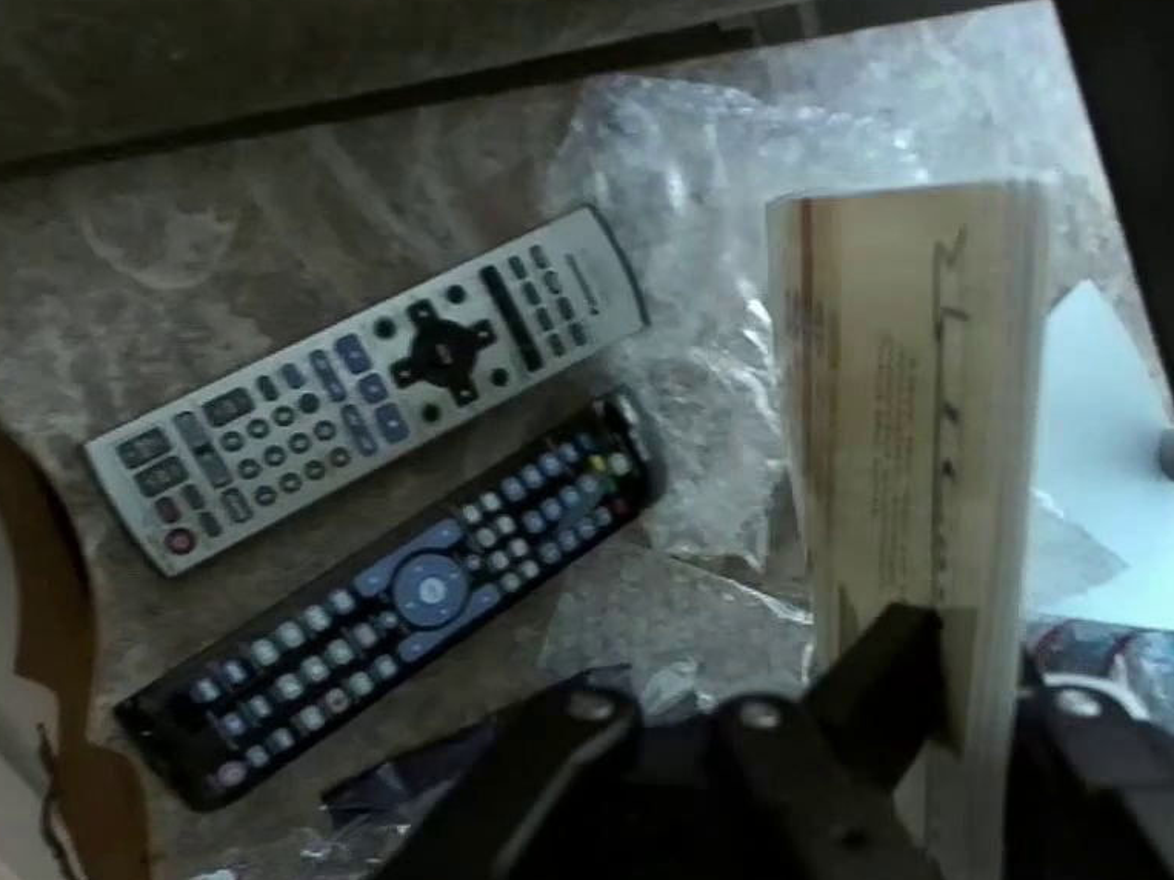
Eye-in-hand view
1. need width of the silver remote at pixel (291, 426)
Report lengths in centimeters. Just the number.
4.9
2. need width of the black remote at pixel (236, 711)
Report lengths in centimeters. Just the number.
4.5
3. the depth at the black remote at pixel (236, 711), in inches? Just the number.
14.2
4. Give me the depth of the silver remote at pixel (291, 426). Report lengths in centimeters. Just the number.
37.5
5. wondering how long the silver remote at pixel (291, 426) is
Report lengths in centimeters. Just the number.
19.1
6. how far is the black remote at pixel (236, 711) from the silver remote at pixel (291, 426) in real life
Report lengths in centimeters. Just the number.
9.4
